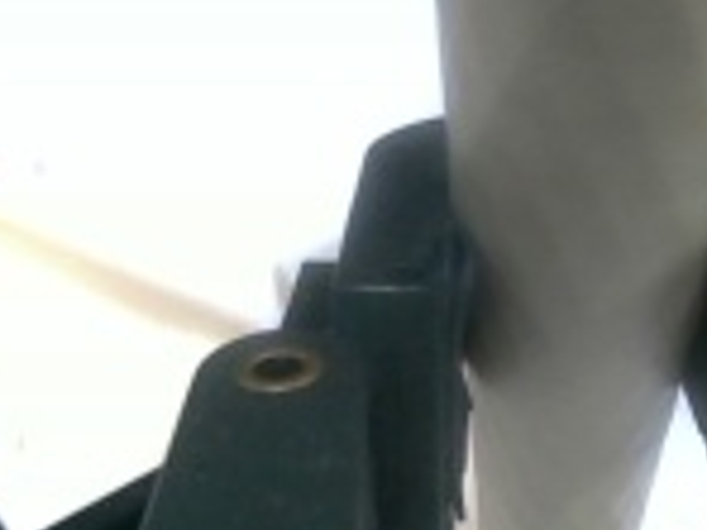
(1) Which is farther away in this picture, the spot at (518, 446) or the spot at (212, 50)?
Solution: The spot at (212, 50)
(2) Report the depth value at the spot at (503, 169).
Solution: 77 millimeters
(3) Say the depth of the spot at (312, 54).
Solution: 368 millimeters
